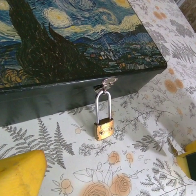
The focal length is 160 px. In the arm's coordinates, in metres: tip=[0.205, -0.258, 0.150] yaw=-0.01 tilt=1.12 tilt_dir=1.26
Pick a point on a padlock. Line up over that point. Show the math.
Padlock: at (103, 127)
Going straight down, the gripper lands at: (67, 180)
Gap right in the picture ≈ 0.032 m
Gap up in the picture ≈ 0.066 m
Picture right, in the arm's axes = (cos(yaw), sin(yaw)) = (cos(-0.01), sin(-0.01)) = (1.000, -0.010)
Picture up, in the arm's axes = (-sin(yaw), cos(yaw)) = (0.010, 1.000)
Move = gap right × picture right + gap up × picture up = 0.032 × (1.000, -0.010) + 0.066 × (0.010, 1.000) = (0.033, 0.066) m
New position = tip + move = (0.205, -0.258) + (0.033, 0.066) = (0.238, -0.192) m
Distance to move = √(0.033² + 0.066²) = 0.074 m
Lined up before moving (within 0.02 m)? 0.074 ≥ 0.02, so no
